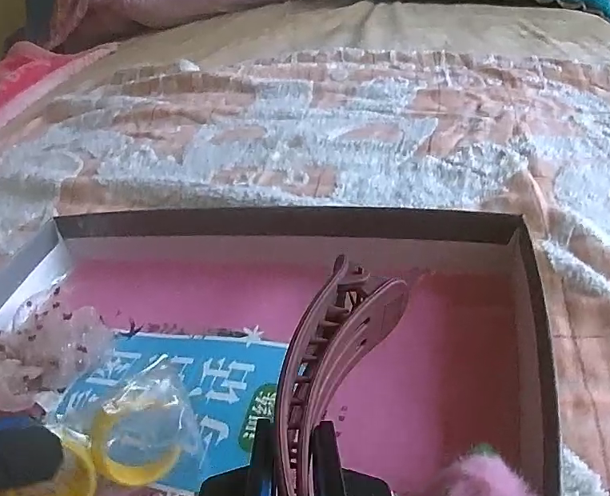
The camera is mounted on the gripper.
Q1. Check which of the surface at column 200, row 171 and the surface at column 576, row 89 is farther from the camera. Answer in a sentence.
A1. Between the surface at column 576, row 89 and the surface at column 200, row 171, the one that lies farther from the camera is the surface at column 576, row 89.

Q2. The surface at column 353, row 128 — depth, in cm? Answer in a sentence.
A2. In camera coordinates, the surface at column 353, row 128 has a depth of 43.1 cm.

Q3. Looking at this photo, what's the depth of the surface at column 364, row 250, in cm? Answer in a sentence.
A3. The distance between the camera and the surface at column 364, row 250 comes out to 25.9 cm.

Q4. how far apart the surface at column 269, row 340 and the surface at column 576, row 89
Measure in cm. Answer in a sentence.
A4. In the real scene, the surface at column 269, row 340 and the surface at column 576, row 89 are separated by 46.6 cm, point to point.

